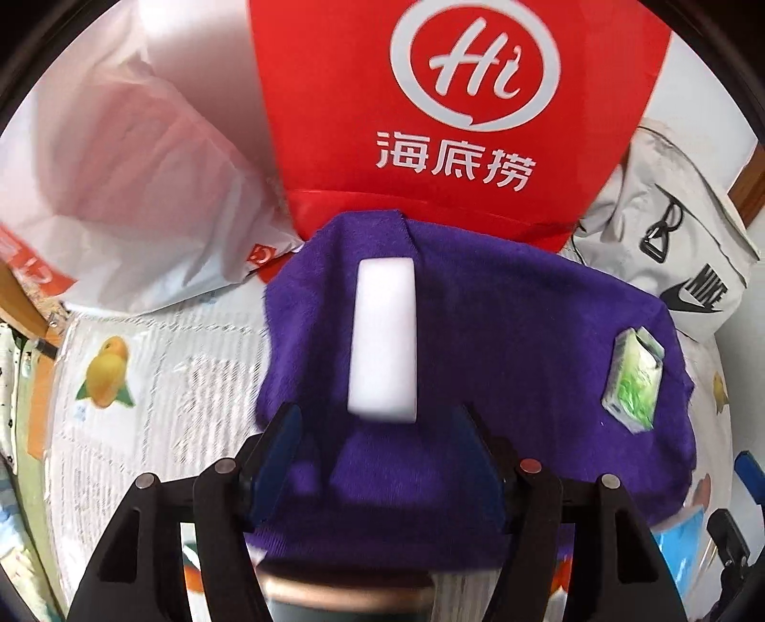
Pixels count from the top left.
What should the robot do to move the white foam sponge block located at (383, 346) to where the red paper bag located at (492, 117) is? Give the distances along the camera's left/right, up/down and forward/back. (in meters)
0.059 meters right; 0.121 meters up; 0.016 meters back.
Tell me: right or left, which way does the purple towel located at (519, 327) have to move to be centred across the width of the photo?
Left.
To get to the white plastic bag located at (139, 227) in this view, which way must the white foam sponge block located at (383, 346) slide, left or right?
Left.
Suppose the purple towel located at (519, 327) doesn't move. Would the white foam sponge block located at (383, 346) have to travel farther from the camera or closer to the camera to reach it?
Farther.
Vertically in the image, from the white plastic bag located at (139, 227) to the purple towel located at (519, 327): up or down?
Down.
